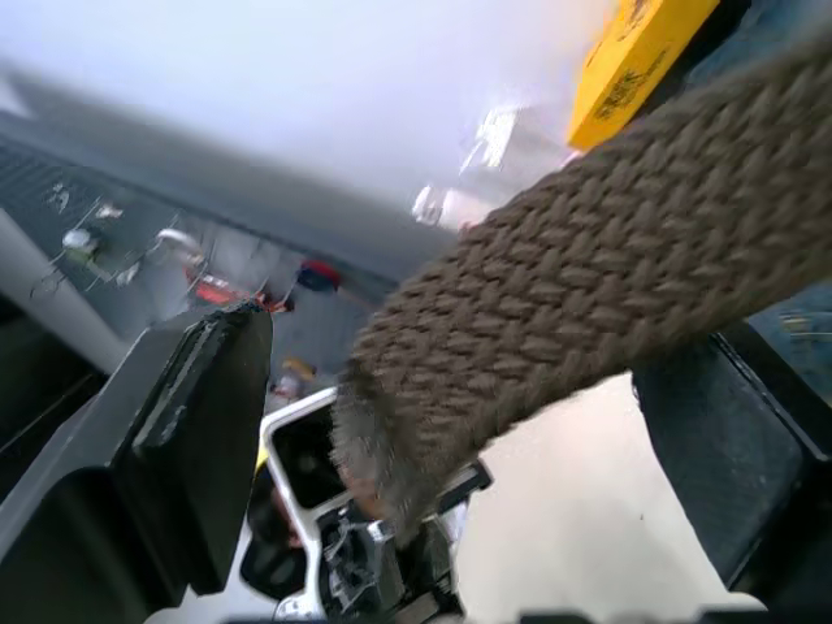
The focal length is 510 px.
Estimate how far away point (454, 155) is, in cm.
77.4
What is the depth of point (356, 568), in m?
0.190
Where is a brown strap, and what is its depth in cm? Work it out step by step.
Pixel: (689, 224)
Endpoints: (542, 181), (649, 353)
Span in pixels = √((649 - 542)² + (353 - 181)²) = 203 px
True span ≈ 2.6 cm
Depth = focal length · true span / span in pixels = 510 · 2.6 / 203 = 6.5 cm
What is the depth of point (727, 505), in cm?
6.8
